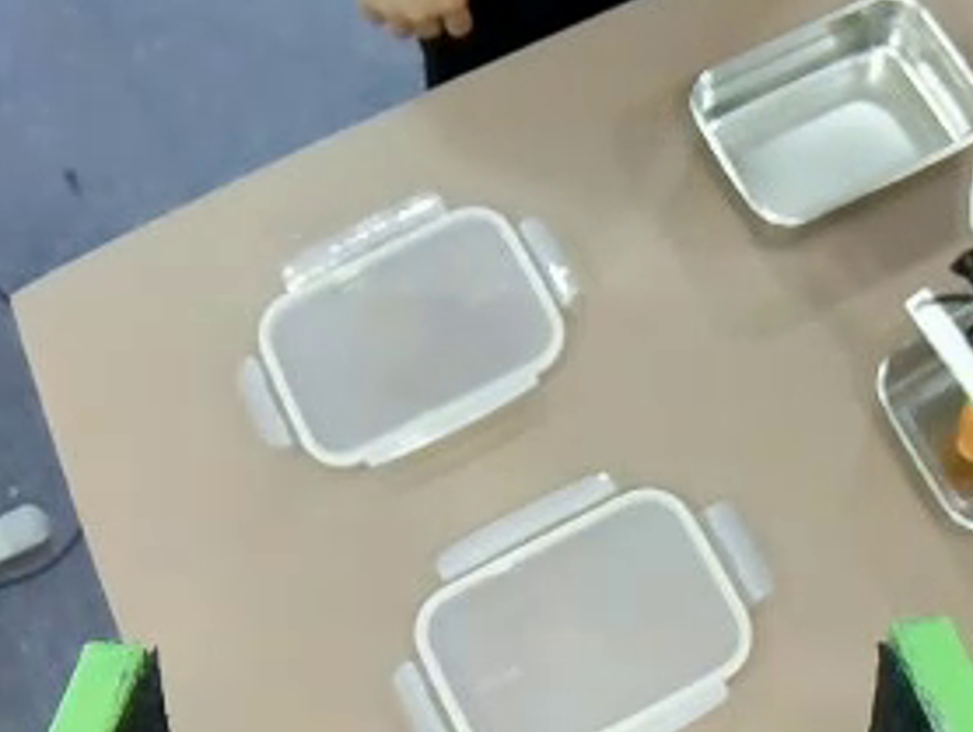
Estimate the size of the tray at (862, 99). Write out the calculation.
Actual span ≈ 18.4 cm
Edge pixels: (721, 163), (960, 53)
Span in the image = √((960 − 721)² + (163 − 53)²) = 263 px
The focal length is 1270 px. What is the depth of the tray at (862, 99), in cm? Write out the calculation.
Distance from the camera = focal length × actual span ÷ span in the image = 1270 × 18.4 ÷ 263 = 88.9 cm
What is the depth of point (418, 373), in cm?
82.3
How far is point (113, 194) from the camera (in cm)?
192.1
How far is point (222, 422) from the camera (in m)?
0.83
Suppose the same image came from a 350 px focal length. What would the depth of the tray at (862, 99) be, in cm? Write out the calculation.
Distance from the camera = focal length × actual span ÷ span in the image = 350 × 18.4 ÷ 263 = 24.5 cm
